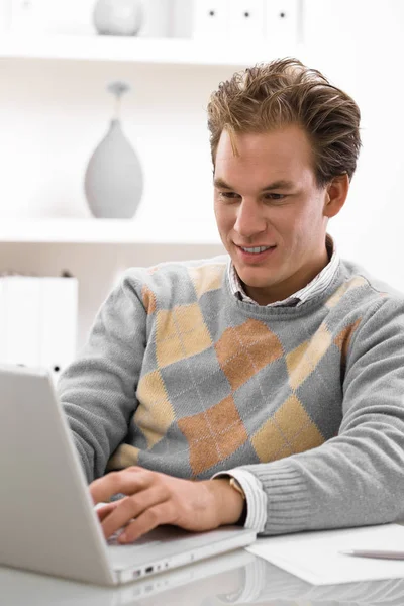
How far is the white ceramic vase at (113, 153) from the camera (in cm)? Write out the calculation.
Endpoints: (114, 82), (113, 219)
Physical size: about 37.6 cm
Apparent size = sqrt((114 - 113)^2 + (219 - 82)^2) = 137 px
Focal length: about 950 px
Depth = focal length * physical size / apparent size = 950 * 37.6 / 137 = 260.7 cm
